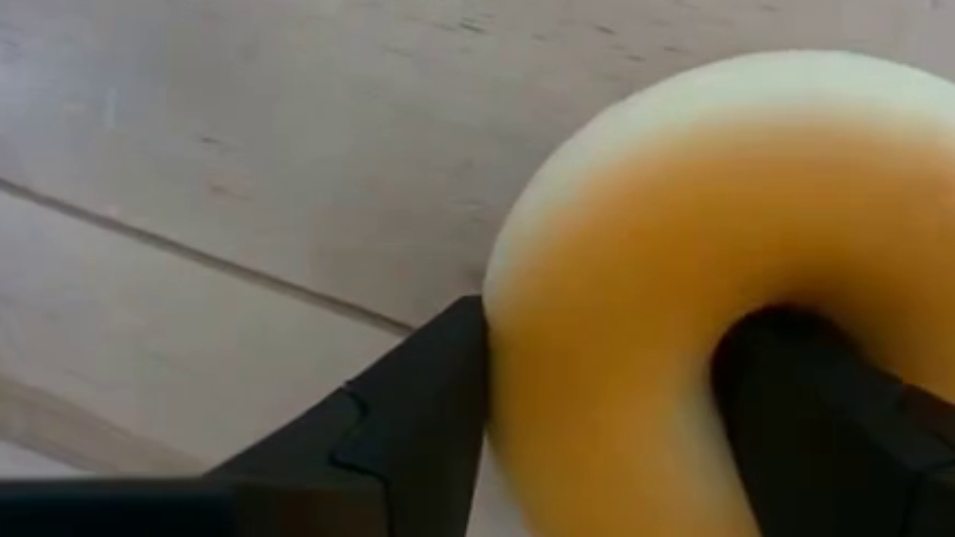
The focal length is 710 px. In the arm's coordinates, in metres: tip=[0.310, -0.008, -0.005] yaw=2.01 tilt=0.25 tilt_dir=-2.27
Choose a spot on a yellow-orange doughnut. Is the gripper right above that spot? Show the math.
Yellow-orange doughnut: at (815, 237)
Going straight down, the gripper lands at: (619, 331)
Gap right in the image ≈ 0.025 m
Gap up in the image ≈ 0.017 m
Image right, in the arm's axes = (cos(yaw), sin(yaw)) = (cos(2.01), sin(2.01)) = (-0.425, 0.905)
Image up, in the arm's axes = (-sin(yaw), cos(yaw)) = (-0.905, -0.425)
Move = gap right × image right + gap up × image up = 0.025 × (-0.425, 0.905) + 0.017 × (-0.905, -0.425) = (-0.026, 0.015) m
New position = tip + move = (0.310, -0.008) + (-0.026, 0.015) = (0.284, 0.007) m
Length of the move = √((-0.026)² + 0.015²) = 0.030 m
Lined up (within 0.02 m)? 0.030 ≥ 0.02, so no
